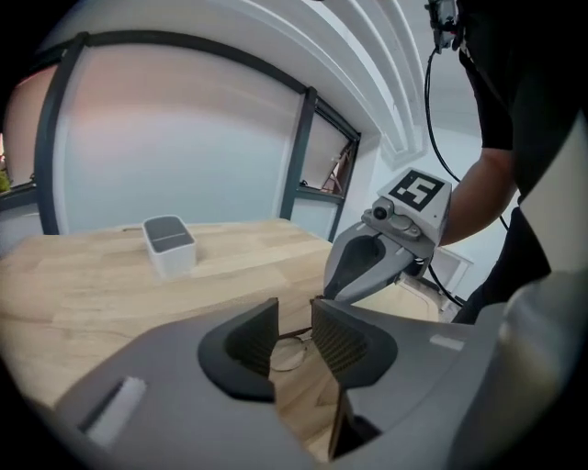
Depth estimate for the spot at (x=323, y=200), please. In millimetres, please. 1510
what depth is the round lens seen at (x=288, y=353) at
In millimetres, please. 153
Quick check: how far is the spot at (x=293, y=219) from the spot at (x=207, y=139) (millimetres)? 979
